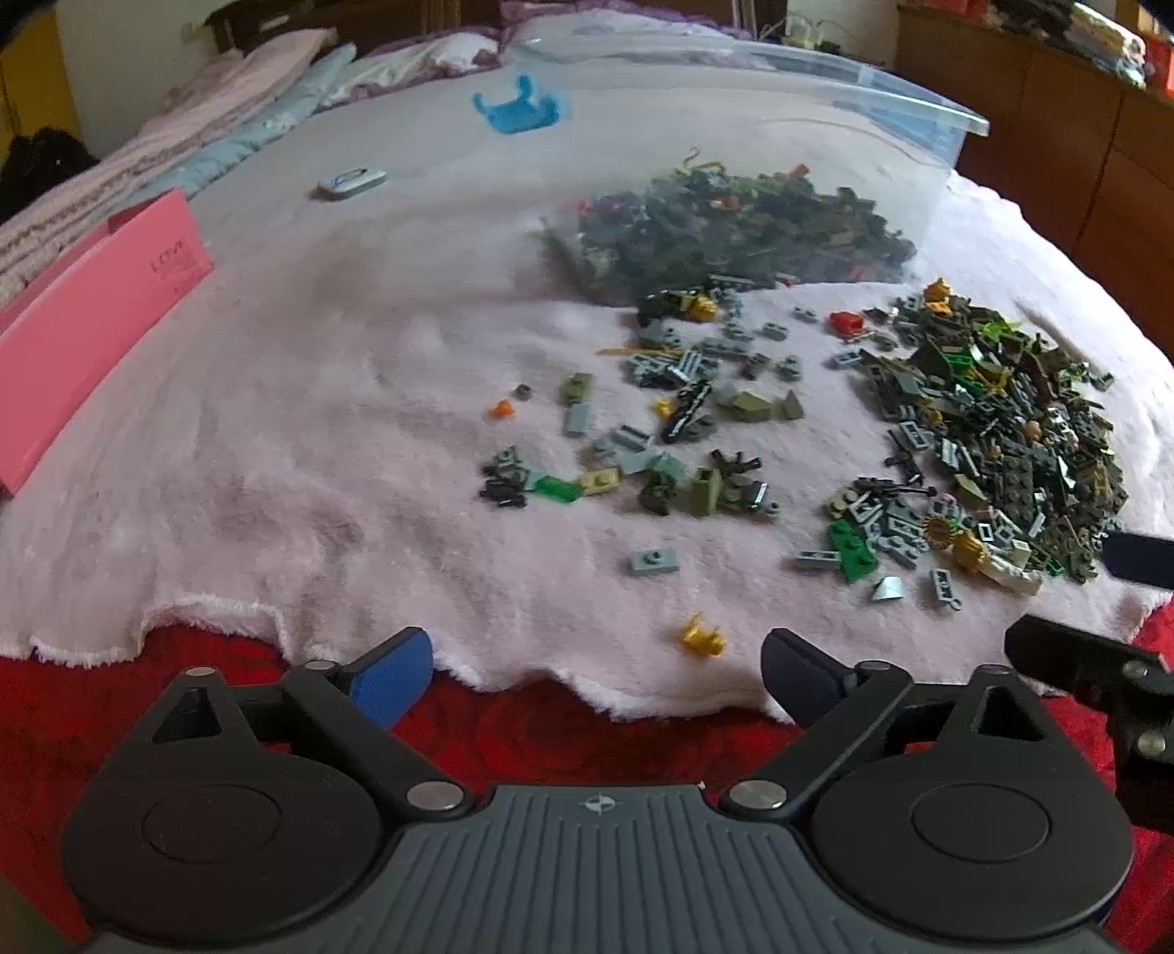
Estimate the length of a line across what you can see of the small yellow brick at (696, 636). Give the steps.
Physical size ≈ 1.5 cm
Opposite edges: (683, 624), (719, 655)
Size in pixels = √((719 − 683)² + (655 − 624)²) = 48 px
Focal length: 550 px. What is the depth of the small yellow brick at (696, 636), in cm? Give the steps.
Distance from the camera = focal length × physical size / size in pixels = 550 × 1.5 / 48 = 17.2 cm
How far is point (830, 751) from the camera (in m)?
0.068
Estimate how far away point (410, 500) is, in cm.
21.0
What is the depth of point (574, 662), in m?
0.169
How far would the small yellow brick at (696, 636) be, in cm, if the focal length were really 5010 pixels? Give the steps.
Distance from the camera = focal length × physical size / size in pixels = 5010 × 1.5 / 48 = 156.6 cm
